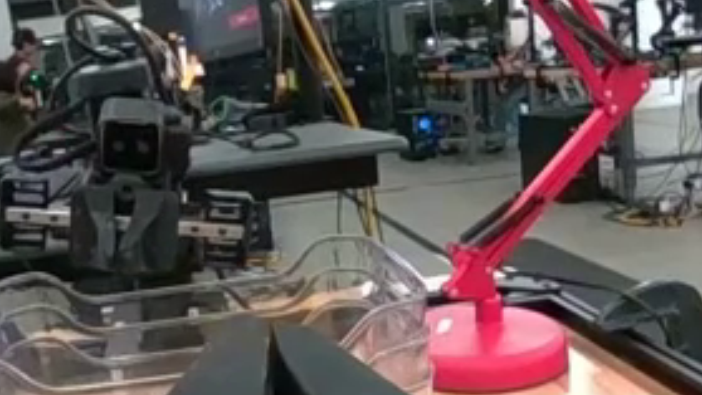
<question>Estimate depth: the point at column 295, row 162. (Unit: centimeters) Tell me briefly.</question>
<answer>Roughly 112 centimetres from the viewpoint.</answer>
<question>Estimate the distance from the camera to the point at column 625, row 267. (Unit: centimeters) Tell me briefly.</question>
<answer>Looks like 360 centimetres.</answer>
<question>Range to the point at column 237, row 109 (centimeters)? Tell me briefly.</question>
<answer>Looks like 152 centimetres.</answer>
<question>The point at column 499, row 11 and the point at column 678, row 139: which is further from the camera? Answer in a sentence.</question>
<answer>The point at column 499, row 11, it's more distant.</answer>
